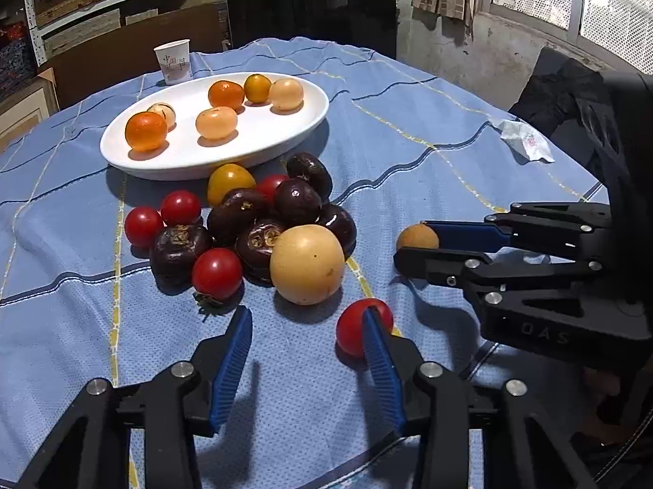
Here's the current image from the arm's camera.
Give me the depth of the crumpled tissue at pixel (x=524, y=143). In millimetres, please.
279 millimetres
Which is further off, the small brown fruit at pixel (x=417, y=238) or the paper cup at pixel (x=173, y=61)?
the paper cup
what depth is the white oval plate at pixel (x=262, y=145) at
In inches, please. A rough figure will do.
9 inches
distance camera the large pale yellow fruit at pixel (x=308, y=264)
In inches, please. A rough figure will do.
6 inches
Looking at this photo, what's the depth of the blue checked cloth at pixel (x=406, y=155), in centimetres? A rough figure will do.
27 centimetres
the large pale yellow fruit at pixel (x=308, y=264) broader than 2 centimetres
yes
